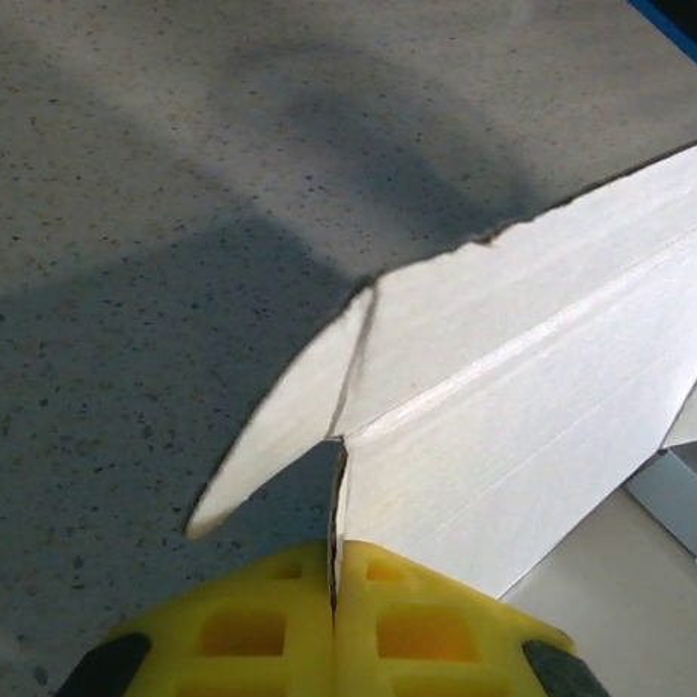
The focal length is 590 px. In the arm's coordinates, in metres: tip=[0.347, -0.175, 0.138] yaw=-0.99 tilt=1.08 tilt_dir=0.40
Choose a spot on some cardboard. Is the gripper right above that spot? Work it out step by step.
Cardboard: pixel (504, 376)
Spot straight below the gripper: (213, 660)
Offset right in the image ≈ 0.028 m
Offset up in the image ≈ 0.035 m
Image right, in the arm's axes = (cos(yaw), sin(yaw)) = (cos(-0.99), sin(-0.99)) = (0.549, -0.836)
Image up, in the arm's axes = (-sin(yaw), cos(yaw)) = (0.836, 0.549)
Move = offset right · image right + offset up · image up = 0.028 · (0.549, -0.836) + 0.035 · (0.836, 0.549) = (0.045, -0.004) m
Target = tip + move = (0.347, -0.175) + (0.045, -0.004) = (0.392, -0.179) m
Length of the move = √(0.045² + (-0.004)²) = 0.045 m
Lined up (within 0.02 m)? 0.045 ≥ 0.02, so no
